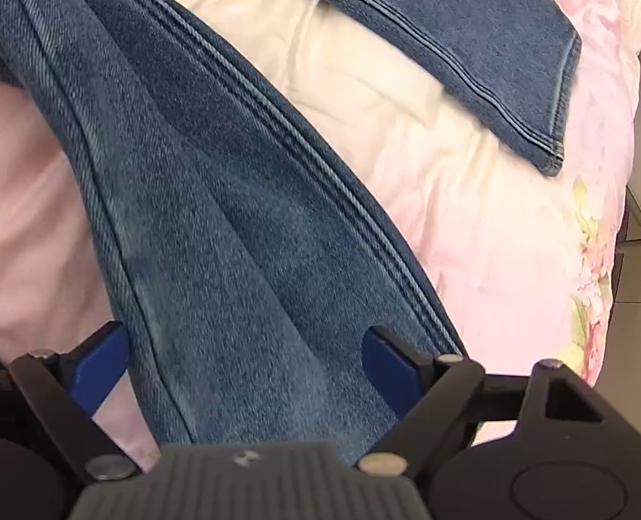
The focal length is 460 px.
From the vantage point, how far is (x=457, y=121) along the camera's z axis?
0.28m

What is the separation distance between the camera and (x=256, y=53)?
0.22 metres

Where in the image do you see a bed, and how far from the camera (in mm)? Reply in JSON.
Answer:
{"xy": [470, 154], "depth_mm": 287}

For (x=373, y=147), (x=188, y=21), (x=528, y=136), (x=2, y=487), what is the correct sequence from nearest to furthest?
(x=2, y=487), (x=188, y=21), (x=373, y=147), (x=528, y=136)

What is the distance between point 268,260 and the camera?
21.3cm

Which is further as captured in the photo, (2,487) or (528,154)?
(528,154)

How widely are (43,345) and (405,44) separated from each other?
10.18 inches

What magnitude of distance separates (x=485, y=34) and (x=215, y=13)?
0.659 feet

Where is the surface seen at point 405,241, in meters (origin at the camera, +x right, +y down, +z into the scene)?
(0.044, -0.009, 0.238)

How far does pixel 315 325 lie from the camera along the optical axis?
0.22 metres

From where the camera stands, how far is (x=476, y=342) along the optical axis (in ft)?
0.91

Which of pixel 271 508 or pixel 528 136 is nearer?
pixel 271 508

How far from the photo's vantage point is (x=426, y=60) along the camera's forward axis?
0.882 ft

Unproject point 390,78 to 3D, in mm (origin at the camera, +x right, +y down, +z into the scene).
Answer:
(44, -107, 259)

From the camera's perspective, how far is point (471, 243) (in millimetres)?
282

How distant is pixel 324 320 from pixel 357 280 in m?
0.03

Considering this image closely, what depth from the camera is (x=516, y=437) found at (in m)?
0.07

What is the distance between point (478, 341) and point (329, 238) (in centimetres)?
12.8
